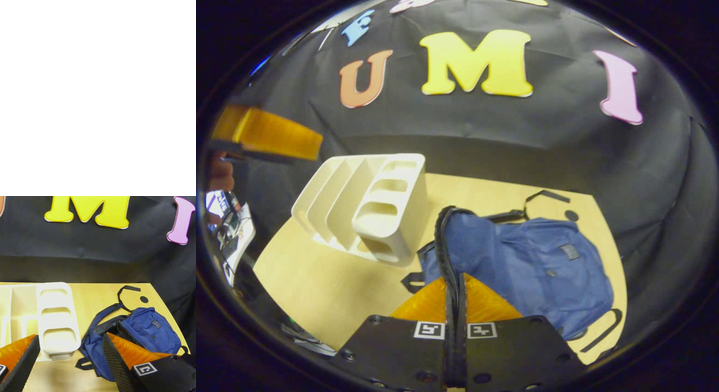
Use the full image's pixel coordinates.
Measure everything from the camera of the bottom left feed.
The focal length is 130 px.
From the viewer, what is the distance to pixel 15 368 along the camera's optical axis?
0.060 m

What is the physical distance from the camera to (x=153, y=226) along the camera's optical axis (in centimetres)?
46.6

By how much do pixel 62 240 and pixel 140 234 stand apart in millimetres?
338

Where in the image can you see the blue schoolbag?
[138, 335]

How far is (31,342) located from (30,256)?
0.493m

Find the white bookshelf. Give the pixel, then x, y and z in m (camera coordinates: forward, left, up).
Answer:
(19, 318), at (0.410, 0.283, -0.111)

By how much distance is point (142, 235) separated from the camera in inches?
19.71

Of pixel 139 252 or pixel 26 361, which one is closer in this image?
pixel 26 361

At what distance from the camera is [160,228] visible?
1.549ft

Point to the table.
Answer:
(64, 388)

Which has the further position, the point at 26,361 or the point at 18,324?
the point at 18,324

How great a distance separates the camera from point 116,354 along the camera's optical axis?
0.101 meters

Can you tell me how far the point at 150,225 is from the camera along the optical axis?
1.528ft

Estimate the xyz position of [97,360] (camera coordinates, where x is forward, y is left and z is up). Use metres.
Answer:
(0.361, -0.008, -0.239)

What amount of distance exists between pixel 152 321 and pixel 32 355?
475mm

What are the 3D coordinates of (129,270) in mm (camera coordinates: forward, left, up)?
(655, -167, 131)

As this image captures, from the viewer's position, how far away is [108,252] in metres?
0.556

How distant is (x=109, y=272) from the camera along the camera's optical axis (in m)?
0.643

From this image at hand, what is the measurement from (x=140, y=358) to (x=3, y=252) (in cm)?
60.6
